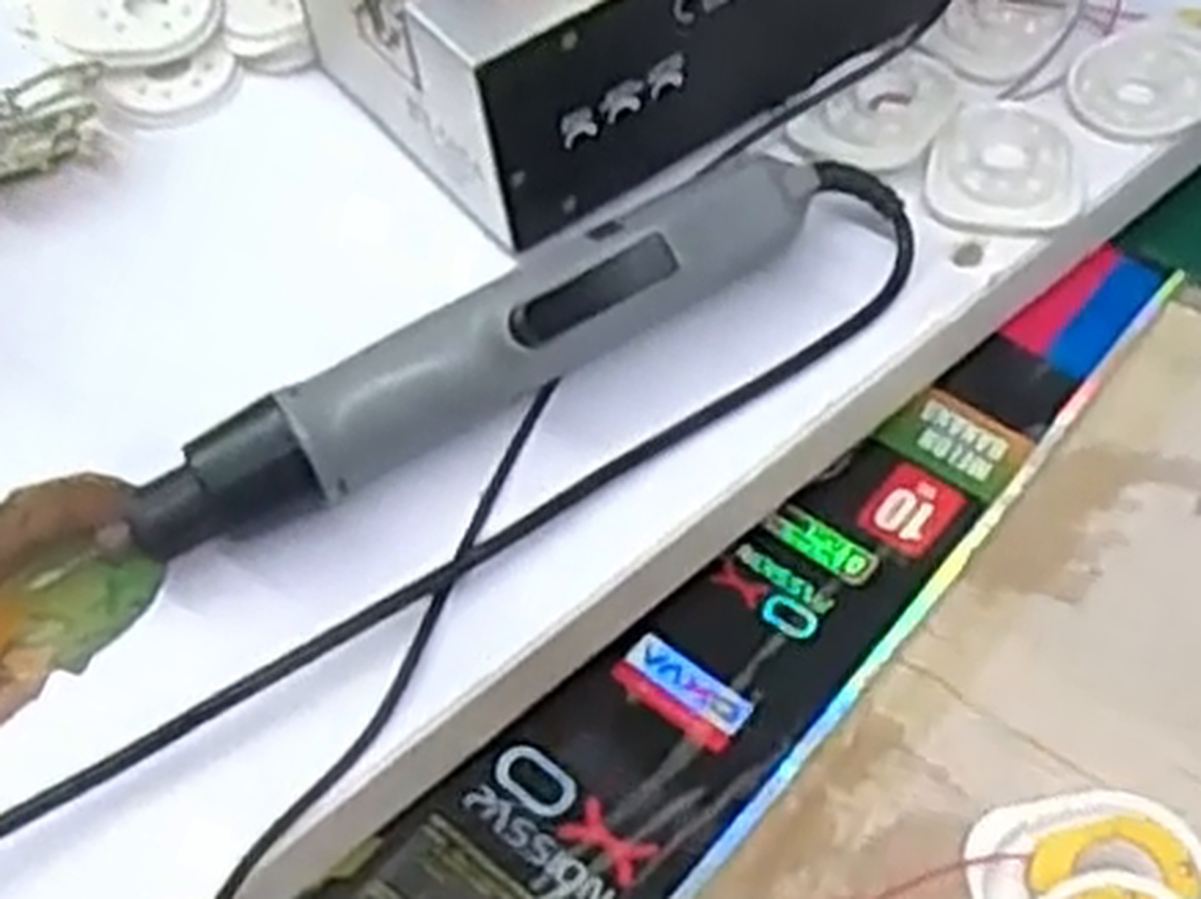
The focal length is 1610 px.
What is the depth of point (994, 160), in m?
0.522
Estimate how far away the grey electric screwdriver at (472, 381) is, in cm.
45.3
